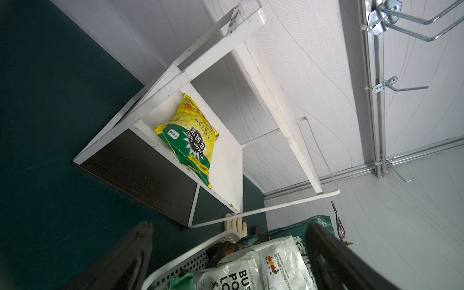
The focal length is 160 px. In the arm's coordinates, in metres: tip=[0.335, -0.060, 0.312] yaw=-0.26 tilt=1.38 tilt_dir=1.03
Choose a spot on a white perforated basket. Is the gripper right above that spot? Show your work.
White perforated basket: pixel (199, 258)
Where the gripper would land: (47, 276)
Offset right in the image ≈ 0.281 m
Offset up in the image ≈ 0.058 m
Image right, in the arm's axes = (cos(yaw), sin(yaw)) = (cos(-0.26), sin(-0.26)) = (0.966, -0.257)
Image up, in the arm's axes = (-sin(yaw), cos(yaw)) = (0.257, 0.966)
Move = offset right × image right + offset up × image up = 0.281 × (0.966, -0.257) + 0.058 × (0.257, 0.966) = (0.286, -0.016) m
Target = tip + move = (0.335, -0.060) + (0.286, -0.016) = (0.621, -0.076) m
Distance to move = √(0.286² + (-0.016)²) = 0.286 m
Lined up (within 0.02 m)? 0.286 ≥ 0.02, so no
